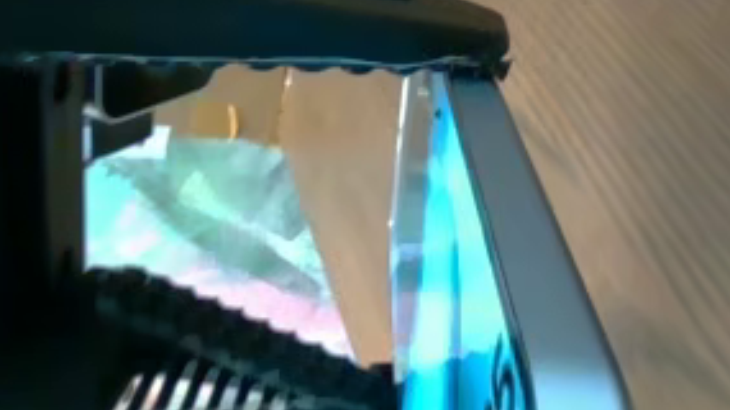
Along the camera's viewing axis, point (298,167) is 29.9 inches out.
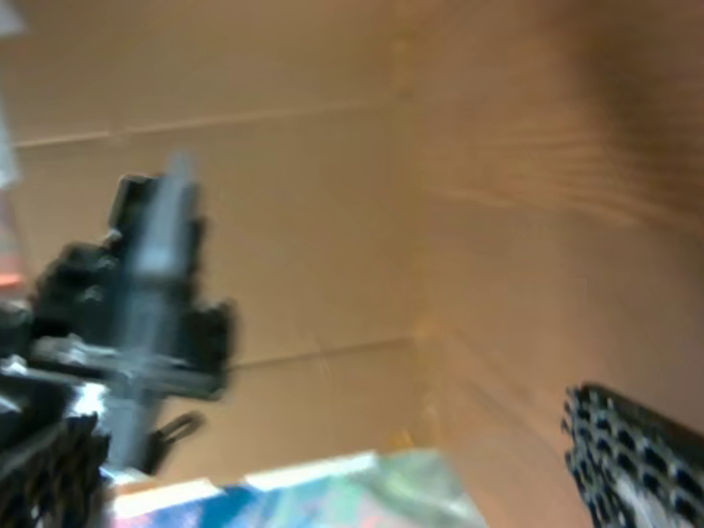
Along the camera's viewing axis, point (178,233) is 7.5 inches out.
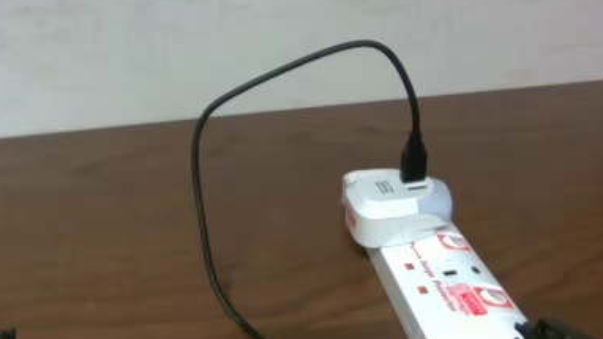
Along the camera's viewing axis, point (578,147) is 20.3 inches out.
